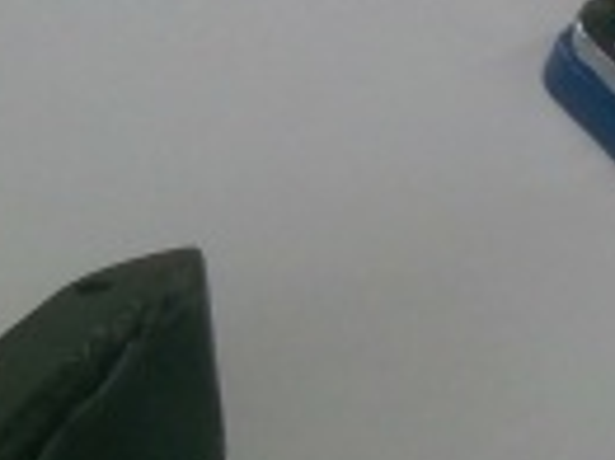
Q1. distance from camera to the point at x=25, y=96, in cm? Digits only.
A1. 23.1

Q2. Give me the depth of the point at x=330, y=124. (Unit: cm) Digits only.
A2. 22.0

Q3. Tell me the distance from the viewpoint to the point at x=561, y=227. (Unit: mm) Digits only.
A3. 194

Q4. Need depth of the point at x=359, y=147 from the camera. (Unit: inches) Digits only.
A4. 8.5

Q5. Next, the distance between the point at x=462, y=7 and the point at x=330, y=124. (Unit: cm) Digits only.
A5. 5.6

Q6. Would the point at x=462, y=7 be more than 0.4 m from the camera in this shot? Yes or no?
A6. no

